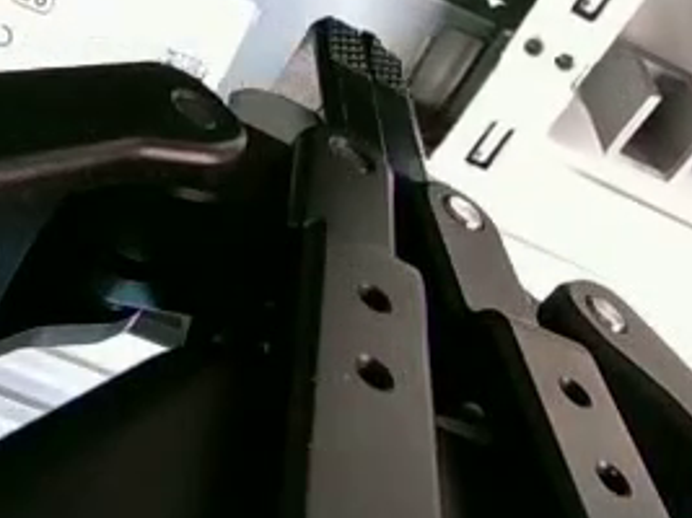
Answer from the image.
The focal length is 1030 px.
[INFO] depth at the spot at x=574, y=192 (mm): 427
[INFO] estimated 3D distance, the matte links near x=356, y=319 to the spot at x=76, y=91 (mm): 39
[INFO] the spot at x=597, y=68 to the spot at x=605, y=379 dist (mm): 289
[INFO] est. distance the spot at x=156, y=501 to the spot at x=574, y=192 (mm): 371
